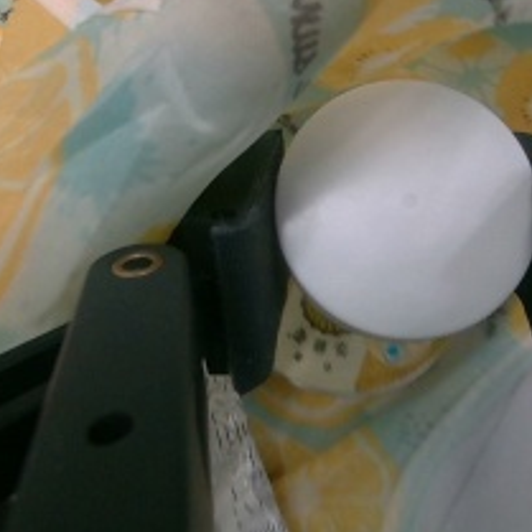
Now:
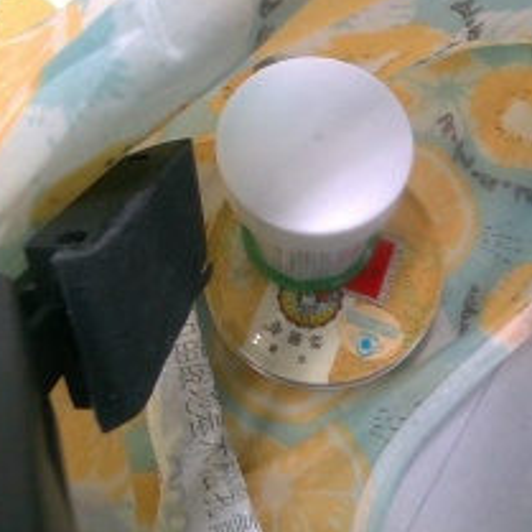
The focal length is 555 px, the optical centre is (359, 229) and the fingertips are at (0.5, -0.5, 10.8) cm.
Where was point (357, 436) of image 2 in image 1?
[385, 442]
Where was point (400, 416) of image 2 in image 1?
[428, 423]
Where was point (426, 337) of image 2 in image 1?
[453, 343]
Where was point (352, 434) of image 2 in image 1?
[379, 440]
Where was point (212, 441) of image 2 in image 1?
[240, 452]
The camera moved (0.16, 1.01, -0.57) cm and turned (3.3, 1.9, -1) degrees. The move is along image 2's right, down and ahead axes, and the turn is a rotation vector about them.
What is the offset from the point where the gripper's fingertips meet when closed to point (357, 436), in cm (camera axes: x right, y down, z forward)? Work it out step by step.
Same point in image 1: (385, 442)
Lens distortion: small
With the camera's turn undone = (385, 442) rotated by (-3.3, -1.9, 1) degrees = (363, 480)
Disparity in y = 480 - 436 = 44 px
Pixels from centre = 480 - 229 = 251 px
Depth = (focal length * move down - pixels from centre * move ahead) / disparity = (555 * 1.01 - 251 * (-0.57)) / 44 = (560.55 - (-143.07)) / 44 = 703.62 / 44 = 16.0 cm
Right of the camera = (x - centre x) * depth / focal length = (357 - 359) * 16.0 / 555 = -0.1 cm
Down from the camera = (y - centre y) * depth / focal length = (436 - 229) * 16.0 / 555 = 6.0 cm
From the fingertips = (right, down, depth) - fingertips = (-0.1, 6.0, 16.0) - (0.5, -0.5, 10.8) = (-0.6, 6.5, 5.2) cm
Between the fingers? no
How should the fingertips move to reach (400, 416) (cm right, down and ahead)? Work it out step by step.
Same point in image 1: (428, 423)
Lens distortion: small
With the camera's turn undone = (428, 423) rotated by (-3.3, -1.9, 1) degrees = (407, 460)
Disparity in y = 460 - 416 = 44 px
Pixels from centre = 460 - 229 = 231 px
Depth = (focal length * move down - pixels from centre * move ahead) / disparity = (555 * 1.01 - 231 * (-0.57)) / 44 = (560.55 - (-131.67)) / 44 = 692.22 / 44 = 15.7 cm
Right of the camera = (x - centre x) * depth / focal length = (400 - 359) * 15.7 / 555 = 1.2 cm
Down from the camera = (y - centre y) * depth / focal length = (416 - 229) * 15.7 / 555 = 5.3 cm
From the fingertips = (right, down, depth) - fingertips = (1.2, 5.3, 15.7) - (0.5, -0.5, 10.8) = (0.7, 5.8, 4.9) cm
Between the fingers? no
